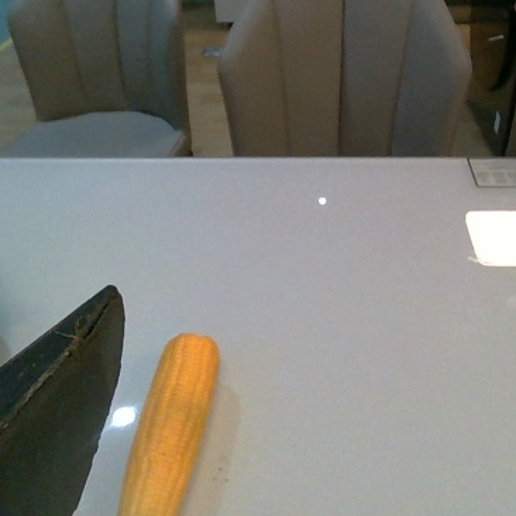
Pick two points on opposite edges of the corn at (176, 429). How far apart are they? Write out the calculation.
Real size: about 4.8 cm
Edges: (140, 419), (203, 437)
Size in pixels = sqrt((203 - 140)^2 + (437 - 419)^2) = 66 px
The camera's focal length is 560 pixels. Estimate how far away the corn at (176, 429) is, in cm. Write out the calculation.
Distance from the camera = focal length * real size / size in pixels = 560 * 4.8 / 66 = 40.7 cm
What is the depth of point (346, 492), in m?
0.415
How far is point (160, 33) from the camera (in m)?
1.268
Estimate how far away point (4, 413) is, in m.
0.069
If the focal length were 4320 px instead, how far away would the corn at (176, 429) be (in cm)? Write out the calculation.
Distance from the camera = focal length * real size / size in pixels = 4320 * 4.8 / 66 = 314.2 cm
